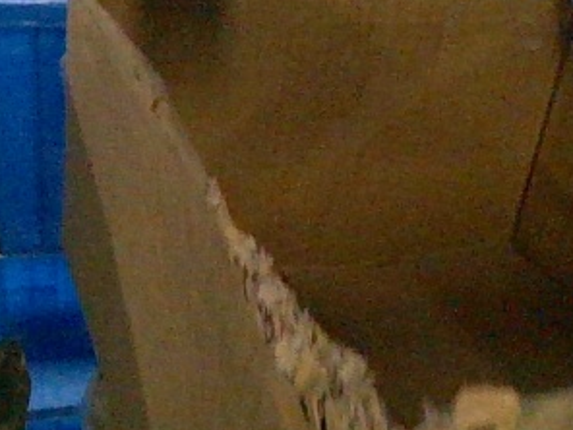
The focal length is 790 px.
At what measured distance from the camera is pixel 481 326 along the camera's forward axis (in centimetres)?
49.3

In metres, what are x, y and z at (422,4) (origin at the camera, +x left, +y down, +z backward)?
(-0.079, -0.121, -0.445)

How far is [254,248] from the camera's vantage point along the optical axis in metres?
0.16

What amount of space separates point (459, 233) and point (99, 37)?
0.31 m

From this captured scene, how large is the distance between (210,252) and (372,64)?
29.6cm

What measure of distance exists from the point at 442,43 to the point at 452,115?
0.05m

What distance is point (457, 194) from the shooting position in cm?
52.1

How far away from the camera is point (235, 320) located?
0.16 metres

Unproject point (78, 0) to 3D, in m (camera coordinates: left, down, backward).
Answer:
(0.091, -0.095, -0.342)

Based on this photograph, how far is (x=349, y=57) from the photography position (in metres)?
0.44

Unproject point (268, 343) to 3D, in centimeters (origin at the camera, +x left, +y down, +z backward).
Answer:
(0.3, 2.4, -14.8)

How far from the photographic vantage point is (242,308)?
0.16 m

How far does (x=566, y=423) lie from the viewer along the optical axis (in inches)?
5.35

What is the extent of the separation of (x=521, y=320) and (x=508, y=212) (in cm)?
8.2

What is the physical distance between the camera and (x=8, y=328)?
1033 mm

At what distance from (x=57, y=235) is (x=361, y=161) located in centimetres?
21.3

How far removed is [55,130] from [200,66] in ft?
0.41

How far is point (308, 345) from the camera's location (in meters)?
0.14
